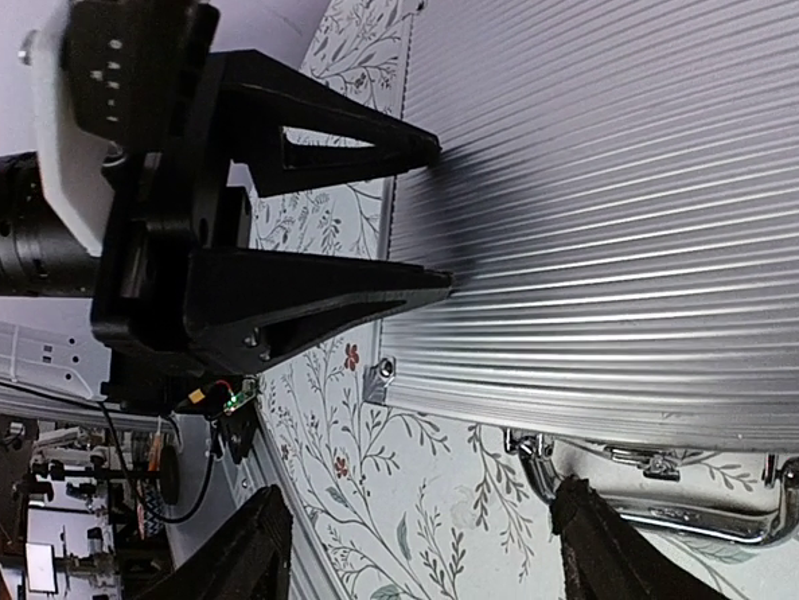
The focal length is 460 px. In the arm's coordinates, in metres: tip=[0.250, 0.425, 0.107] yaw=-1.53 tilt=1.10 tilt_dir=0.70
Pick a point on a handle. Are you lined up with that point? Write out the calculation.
Handle: pixel (697, 518)
Going straight down, the gripper lands at: (617, 465)
Error right in the image ≈ 0.032 m
Error up in the image ≈ -0.021 m
Image right, in the arm's axes = (cos(yaw), sin(yaw)) = (cos(-1.53), sin(-1.53)) = (0.041, -0.999)
Image up, in the arm's axes = (-sin(yaw), cos(yaw)) = (0.999, 0.041)
Move = error right × image right + error up × image up = 0.032 × (0.041, -0.999) + (-0.021) × (0.999, 0.041) = (-0.020, -0.033) m
Goal = tip + move = (0.250, 0.425) + (-0.020, -0.033) = (0.230, 0.392) m
Distance to move = √((-0.020)² + (-0.033)²) = 0.039 m
Lined up (within 0.02 m)? 0.039 ≥ 0.02, so no
